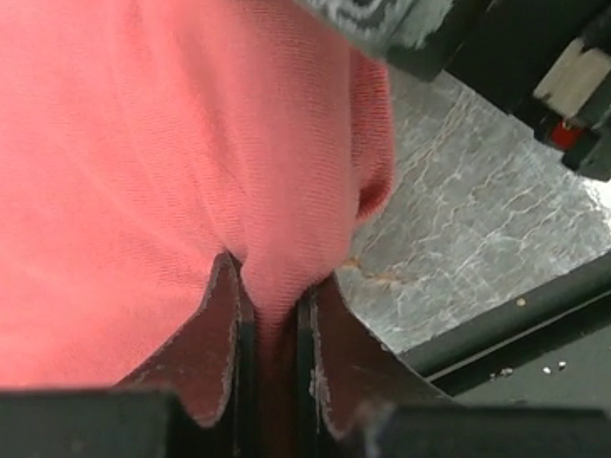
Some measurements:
What's the depth to the spot at pixel x=79, y=319?

~21.5 centimeters

What's the depth to the spot at pixel x=343, y=234?

~12.4 centimeters

What's the depth to the spot at pixel x=190, y=388?

~7.8 centimeters

What's the depth to the spot at pixel x=314, y=379?

~8.3 centimeters

What's the depth to the spot at pixel x=125, y=19?

~16.9 centimeters

What's the depth to the spot at pixel x=24, y=267?

~21.6 centimeters

Estimate how far from the lens the spot at pixel x=363, y=383 is.

~8.0 centimeters

